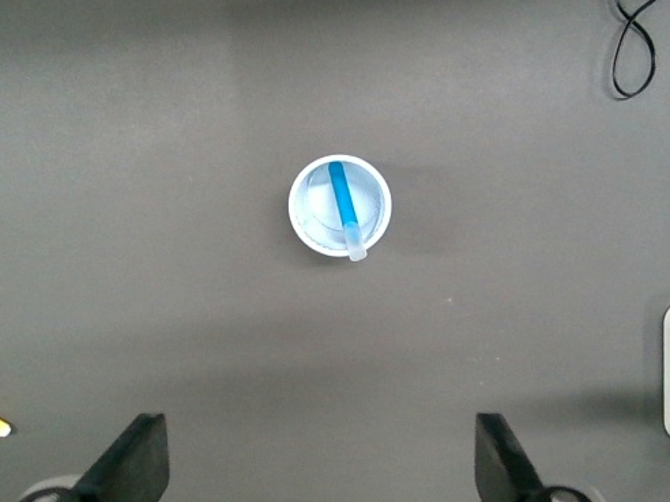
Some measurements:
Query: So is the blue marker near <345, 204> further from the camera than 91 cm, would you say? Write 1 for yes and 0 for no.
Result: 0
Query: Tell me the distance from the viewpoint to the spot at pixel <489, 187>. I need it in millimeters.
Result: 550
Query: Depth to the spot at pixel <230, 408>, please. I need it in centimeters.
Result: 62.1
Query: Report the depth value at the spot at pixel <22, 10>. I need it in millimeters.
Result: 561
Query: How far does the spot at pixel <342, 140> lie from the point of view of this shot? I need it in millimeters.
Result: 555
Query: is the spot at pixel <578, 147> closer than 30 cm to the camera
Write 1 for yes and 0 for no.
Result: 0
